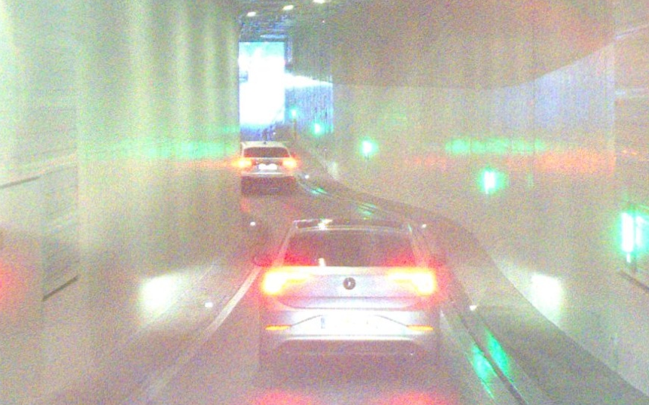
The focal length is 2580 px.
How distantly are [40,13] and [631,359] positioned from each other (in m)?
7.32

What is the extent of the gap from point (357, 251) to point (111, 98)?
10.3 feet

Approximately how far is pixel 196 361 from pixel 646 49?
6168 millimetres

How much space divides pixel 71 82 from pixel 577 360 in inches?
281

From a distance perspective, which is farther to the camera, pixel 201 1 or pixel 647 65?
pixel 201 1

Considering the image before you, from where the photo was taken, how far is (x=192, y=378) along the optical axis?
23.8 meters

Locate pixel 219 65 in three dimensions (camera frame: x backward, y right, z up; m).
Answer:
(-40.65, -1.64, 2.13)

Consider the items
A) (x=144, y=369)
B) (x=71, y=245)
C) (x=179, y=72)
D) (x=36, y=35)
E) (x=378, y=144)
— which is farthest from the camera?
(x=179, y=72)

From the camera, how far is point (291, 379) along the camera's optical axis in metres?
22.9

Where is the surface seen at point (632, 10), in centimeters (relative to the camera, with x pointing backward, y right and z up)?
(-2385, 284, 177)

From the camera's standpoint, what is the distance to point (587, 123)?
28478 mm

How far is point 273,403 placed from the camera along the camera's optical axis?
23.0m

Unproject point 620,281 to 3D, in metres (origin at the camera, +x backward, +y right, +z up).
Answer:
(-25.15, 2.89, -0.77)

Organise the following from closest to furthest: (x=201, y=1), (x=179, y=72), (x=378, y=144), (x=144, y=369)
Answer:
(x=378, y=144) → (x=144, y=369) → (x=179, y=72) → (x=201, y=1)

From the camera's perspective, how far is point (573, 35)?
31.0 metres

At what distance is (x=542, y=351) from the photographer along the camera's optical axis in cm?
2728

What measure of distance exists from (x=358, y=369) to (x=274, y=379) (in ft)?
2.48

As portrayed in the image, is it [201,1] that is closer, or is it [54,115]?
[54,115]

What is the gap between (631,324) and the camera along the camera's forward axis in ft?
79.8

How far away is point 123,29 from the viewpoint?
25.7 metres

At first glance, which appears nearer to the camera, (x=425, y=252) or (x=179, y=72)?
(x=425, y=252)

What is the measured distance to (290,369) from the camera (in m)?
23.0

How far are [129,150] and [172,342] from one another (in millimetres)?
3009
